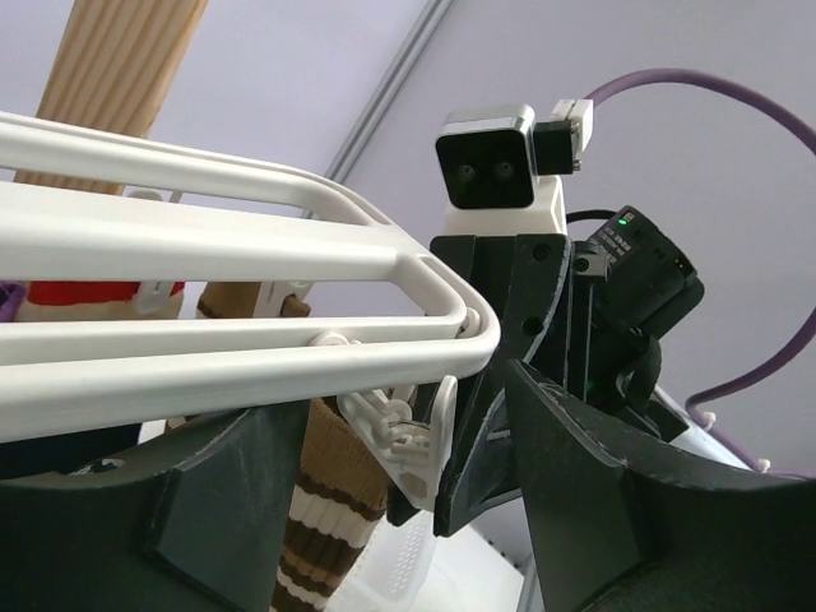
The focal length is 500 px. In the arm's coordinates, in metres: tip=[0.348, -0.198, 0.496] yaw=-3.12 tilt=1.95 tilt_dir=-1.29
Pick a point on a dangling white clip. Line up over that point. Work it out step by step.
Dangling white clip: pixel (427, 446)
Spot straight below the gripper: (381, 404)
Error right in the image ≈ 0.017 m
Error up in the image ≈ -0.008 m
Image right, in the arm's axes = (cos(yaw), sin(yaw)) = (cos(-3.12), sin(-3.12)) = (-1.000, -0.022)
Image up, in the arm's axes = (-sin(yaw), cos(yaw)) = (0.022, -1.000)
Move = error right × image right + error up × image up = 0.017 × (-1.000, -0.022) + (-0.008) × (0.022, -1.000) = (-0.017, 0.008) m
New position = tip + move = (0.348, -0.198) + (-0.017, 0.008) = (0.331, -0.190) m
Distance to move = √((-0.017)² + 0.008²) = 0.019 m
Lined up before moving (within 0.02 m)? 0.019 < 0.02, so yes
